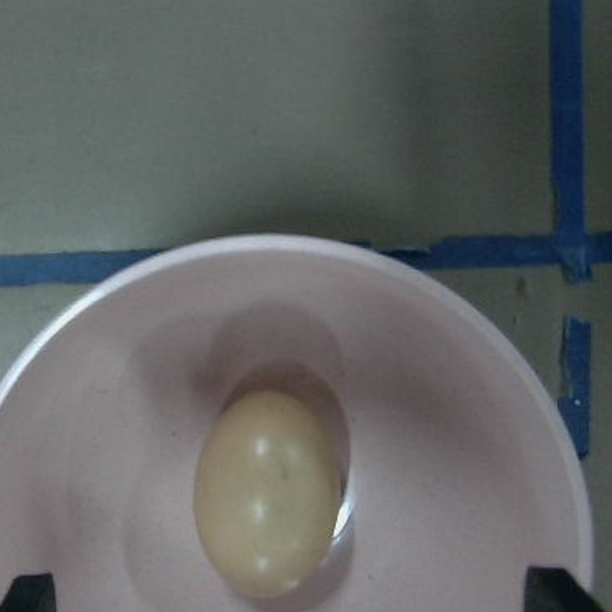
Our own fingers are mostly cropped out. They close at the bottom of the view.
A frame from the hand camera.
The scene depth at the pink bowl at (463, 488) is 21 centimetres.
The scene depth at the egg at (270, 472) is 21 centimetres.
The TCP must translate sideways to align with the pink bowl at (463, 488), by 5 centimetres right.
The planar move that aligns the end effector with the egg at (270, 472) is 0 centimetres left and 1 centimetre up.
